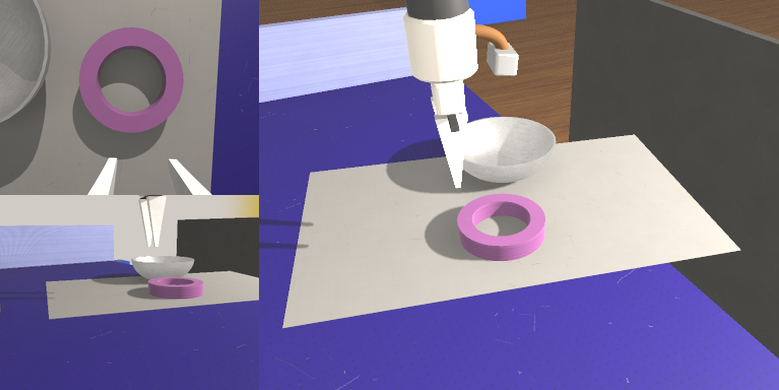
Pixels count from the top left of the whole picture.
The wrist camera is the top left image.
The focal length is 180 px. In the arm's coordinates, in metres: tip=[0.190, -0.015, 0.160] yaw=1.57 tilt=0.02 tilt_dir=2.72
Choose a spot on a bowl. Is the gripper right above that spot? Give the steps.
Bowl: pixel (0, 59)
Where the gripper would land: (137, 131)
Error right in the image ~ -0.162 m
Error up in the image ~ 0.077 m
Image right, in the arm's axes = (cos(yaw), sin(yaw)) = (cos(1.57), sin(1.57)) = (0.001, 1.000)
Image up, in the arm's axes = (-sin(yaw), cos(yaw)) = (-1.000, 0.001)
Move = error right * image right + error up * image up = -0.162 * (0.001, 1.000) + 0.077 * (-1.000, 0.001) = (-0.077, -0.162) m
Goal = tip + move = (0.190, -0.015) + (-0.077, -0.162) = (0.113, -0.177) m
Distance to move = sqrt((-0.077)**2 + (-0.162)**2) = 0.179 m
Lined up (within 0.02 m)? 0.179 >= 0.02, so no
